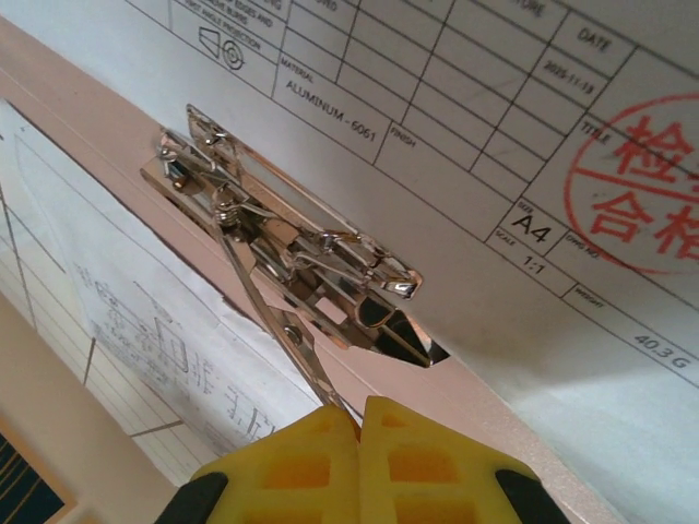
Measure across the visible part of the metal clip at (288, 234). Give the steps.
Physical span ≈ 8.1 cm
Endpoints: (188, 107), (383, 354)
Span in the image = √((383 − 188)² + (354 − 107)²) = 315 px
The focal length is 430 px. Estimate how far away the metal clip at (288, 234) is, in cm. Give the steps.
Distance = focal length × physical span ÷ span in the image = 430 × 8.1 ÷ 315 = 11.1 cm
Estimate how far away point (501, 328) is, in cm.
8.9
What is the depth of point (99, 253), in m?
0.223
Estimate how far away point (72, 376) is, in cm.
66.7
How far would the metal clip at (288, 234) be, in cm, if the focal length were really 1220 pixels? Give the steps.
Distance = focal length × physical span ÷ span in the image = 1220 × 8.1 ÷ 315 = 31.4 cm
